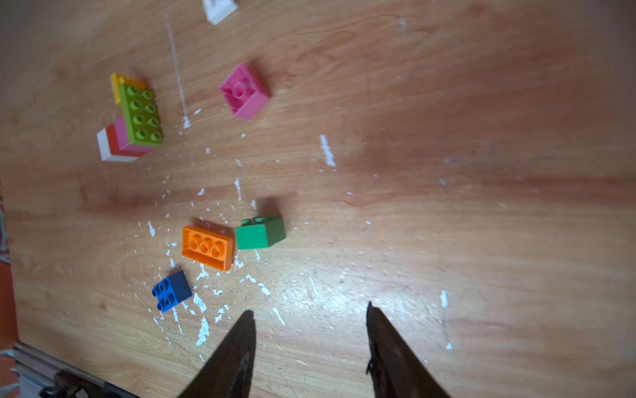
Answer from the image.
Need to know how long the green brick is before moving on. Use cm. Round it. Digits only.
4
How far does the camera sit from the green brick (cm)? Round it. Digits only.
19
